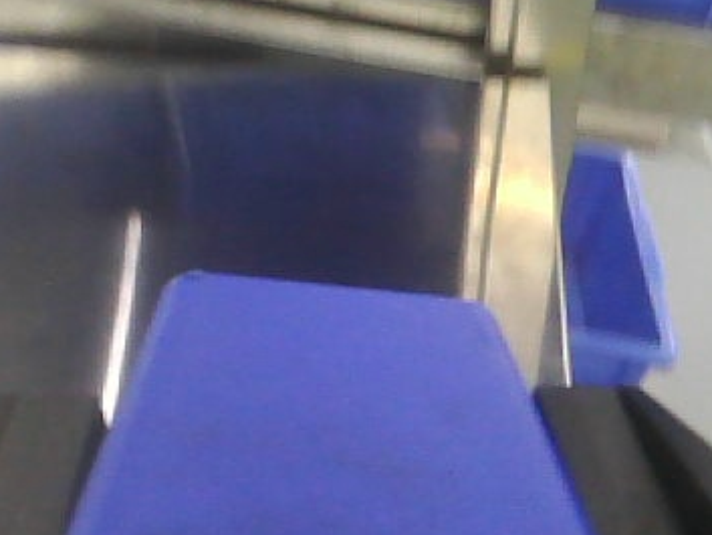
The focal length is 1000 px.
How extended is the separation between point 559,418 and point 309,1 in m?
0.607

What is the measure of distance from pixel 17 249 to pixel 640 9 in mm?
437

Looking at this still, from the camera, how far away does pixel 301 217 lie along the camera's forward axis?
0.538 metres

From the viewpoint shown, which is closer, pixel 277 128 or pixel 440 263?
pixel 440 263

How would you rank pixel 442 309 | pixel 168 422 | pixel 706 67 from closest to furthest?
pixel 168 422, pixel 442 309, pixel 706 67

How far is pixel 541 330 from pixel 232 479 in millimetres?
400

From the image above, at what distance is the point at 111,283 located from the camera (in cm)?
49.8

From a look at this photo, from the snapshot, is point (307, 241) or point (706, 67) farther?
point (706, 67)

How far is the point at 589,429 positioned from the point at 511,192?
455mm

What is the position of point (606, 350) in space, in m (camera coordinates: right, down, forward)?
(0.243, 0.079, 0.995)

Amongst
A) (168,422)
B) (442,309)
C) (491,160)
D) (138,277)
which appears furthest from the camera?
(491,160)

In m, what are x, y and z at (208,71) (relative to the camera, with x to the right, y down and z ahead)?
(-0.097, -0.130, 0.652)

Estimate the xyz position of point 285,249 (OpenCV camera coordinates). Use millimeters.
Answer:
(-37, -9, 518)

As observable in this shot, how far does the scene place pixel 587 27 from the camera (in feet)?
2.015

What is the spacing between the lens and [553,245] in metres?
0.519

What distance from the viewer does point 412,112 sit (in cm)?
61.4

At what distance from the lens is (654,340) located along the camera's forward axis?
1.015 m

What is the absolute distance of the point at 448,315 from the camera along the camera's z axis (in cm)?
11.9

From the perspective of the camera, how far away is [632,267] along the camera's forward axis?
110.7 cm

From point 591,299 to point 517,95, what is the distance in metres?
0.599

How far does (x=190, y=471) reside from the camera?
3.50 inches

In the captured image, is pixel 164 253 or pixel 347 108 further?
pixel 347 108

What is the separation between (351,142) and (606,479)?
1.646ft
